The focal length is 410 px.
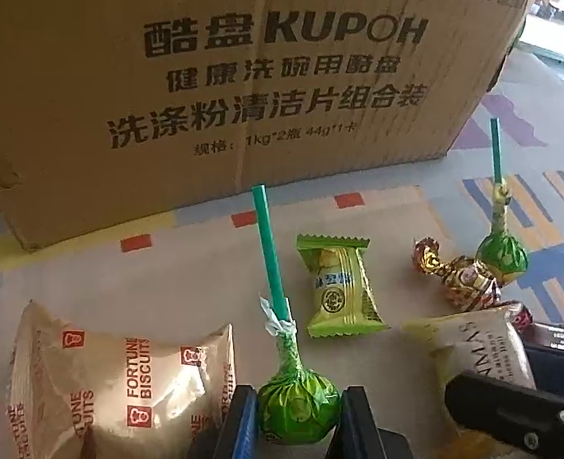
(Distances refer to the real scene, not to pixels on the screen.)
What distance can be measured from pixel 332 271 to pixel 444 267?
5.1cm

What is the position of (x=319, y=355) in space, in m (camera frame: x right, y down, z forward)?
(0.014, 0.046, 0.145)

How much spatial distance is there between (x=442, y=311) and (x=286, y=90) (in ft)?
0.357

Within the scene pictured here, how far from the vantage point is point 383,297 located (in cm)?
16.4

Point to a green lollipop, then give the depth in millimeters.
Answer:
(299,408), 108 millimeters

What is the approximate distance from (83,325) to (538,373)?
173mm

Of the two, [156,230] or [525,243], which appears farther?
[525,243]

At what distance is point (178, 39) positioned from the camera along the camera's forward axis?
0.113 m

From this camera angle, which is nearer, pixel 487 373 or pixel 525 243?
pixel 487 373

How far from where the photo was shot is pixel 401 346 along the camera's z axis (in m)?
0.151

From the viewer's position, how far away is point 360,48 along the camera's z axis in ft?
0.458

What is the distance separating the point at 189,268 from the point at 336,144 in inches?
3.29

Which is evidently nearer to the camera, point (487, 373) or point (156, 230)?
point (487, 373)

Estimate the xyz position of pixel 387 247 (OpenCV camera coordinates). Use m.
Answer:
(0.047, 0.007, 0.180)

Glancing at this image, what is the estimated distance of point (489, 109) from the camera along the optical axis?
27.8 cm

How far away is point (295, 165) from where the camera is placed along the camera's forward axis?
185mm

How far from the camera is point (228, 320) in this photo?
15.0 cm

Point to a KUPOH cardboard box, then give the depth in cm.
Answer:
(230, 39), 11.9 cm

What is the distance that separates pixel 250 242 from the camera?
17.3cm
